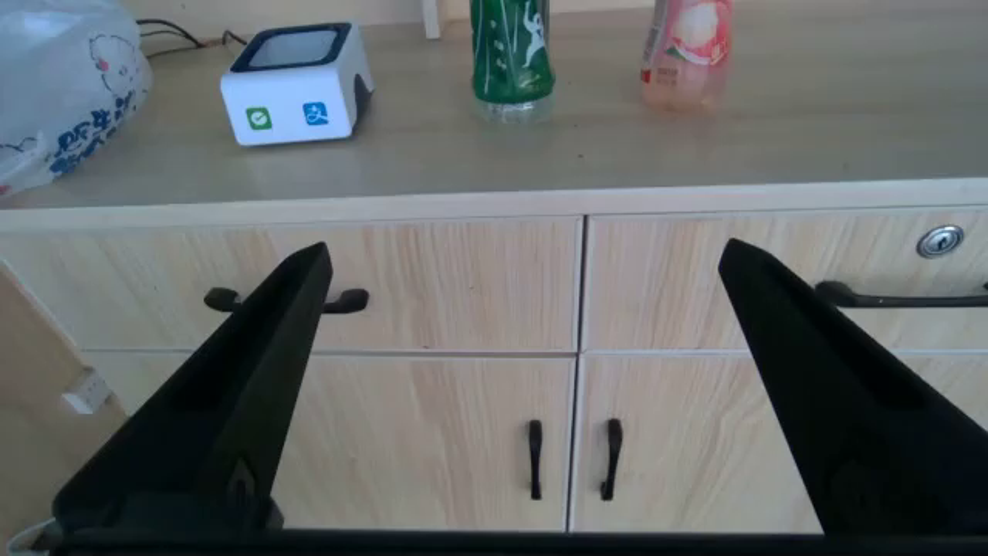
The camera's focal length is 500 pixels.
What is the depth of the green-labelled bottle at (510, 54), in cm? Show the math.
True size ≈ 5.9 cm
Edges: (473, 56), (549, 53)
Size in the image = √((549 - 473)² + (56 - 53)²) = 76 px
Distance = focal length · true size / size in the image = 500 · 5.9 / 76 = 38.8 cm
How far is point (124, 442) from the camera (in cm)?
7.0
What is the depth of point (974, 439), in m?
0.071
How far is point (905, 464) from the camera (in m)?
0.069
